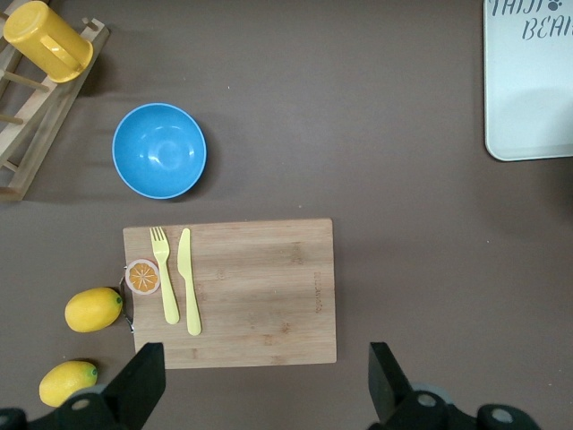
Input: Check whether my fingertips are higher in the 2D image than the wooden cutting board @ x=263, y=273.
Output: no
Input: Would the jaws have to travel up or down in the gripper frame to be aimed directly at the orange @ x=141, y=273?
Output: down
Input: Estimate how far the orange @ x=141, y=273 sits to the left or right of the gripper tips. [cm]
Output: 22.4 cm left
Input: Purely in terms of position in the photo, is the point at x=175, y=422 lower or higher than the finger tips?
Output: lower
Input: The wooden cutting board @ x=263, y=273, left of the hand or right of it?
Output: left
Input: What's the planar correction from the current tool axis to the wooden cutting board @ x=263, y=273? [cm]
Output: 3.1 cm left / 5.8 cm down
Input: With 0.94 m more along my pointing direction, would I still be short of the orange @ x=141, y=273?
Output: no
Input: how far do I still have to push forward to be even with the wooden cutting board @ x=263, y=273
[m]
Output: around 0.382 m
